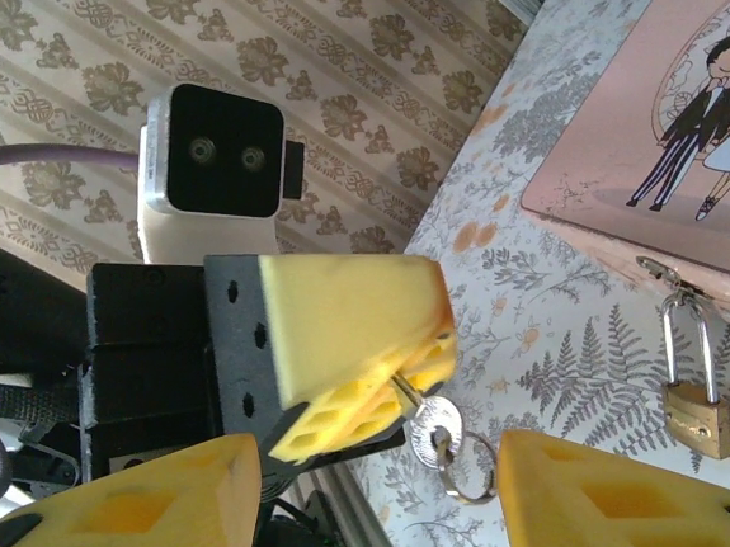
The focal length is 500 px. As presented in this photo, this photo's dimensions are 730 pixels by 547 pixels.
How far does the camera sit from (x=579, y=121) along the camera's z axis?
29.7 centimetres

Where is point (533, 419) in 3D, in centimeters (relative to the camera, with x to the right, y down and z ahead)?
(11.2, 9.7, 32.7)

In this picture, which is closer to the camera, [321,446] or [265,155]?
[321,446]

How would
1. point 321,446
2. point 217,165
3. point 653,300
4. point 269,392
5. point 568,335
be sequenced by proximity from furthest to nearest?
point 568,335 → point 653,300 → point 217,165 → point 321,446 → point 269,392

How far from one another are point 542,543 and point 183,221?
0.14m

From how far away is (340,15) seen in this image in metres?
0.70

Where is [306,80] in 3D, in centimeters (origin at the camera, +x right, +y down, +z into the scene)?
(-8.3, -27.4, 70.0)

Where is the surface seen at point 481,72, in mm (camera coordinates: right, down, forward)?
(184, -317, 774)

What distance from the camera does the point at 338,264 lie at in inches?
4.11

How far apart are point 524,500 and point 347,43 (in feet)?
2.40

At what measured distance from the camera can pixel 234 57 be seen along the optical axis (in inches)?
26.35

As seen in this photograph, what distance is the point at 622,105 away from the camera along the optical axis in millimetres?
266

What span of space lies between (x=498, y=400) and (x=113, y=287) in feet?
0.97

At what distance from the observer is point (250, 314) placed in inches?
4.41

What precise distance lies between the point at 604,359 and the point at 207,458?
281 millimetres

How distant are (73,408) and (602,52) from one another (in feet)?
1.75

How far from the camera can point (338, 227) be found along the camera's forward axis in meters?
0.74

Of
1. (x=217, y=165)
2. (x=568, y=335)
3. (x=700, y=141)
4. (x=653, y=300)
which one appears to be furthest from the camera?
(x=568, y=335)

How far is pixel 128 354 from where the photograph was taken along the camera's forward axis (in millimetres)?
138

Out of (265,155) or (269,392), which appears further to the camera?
(265,155)

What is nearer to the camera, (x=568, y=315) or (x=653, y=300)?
(x=653, y=300)

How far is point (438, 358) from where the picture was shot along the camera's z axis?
0.374 ft

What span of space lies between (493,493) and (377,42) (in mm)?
632
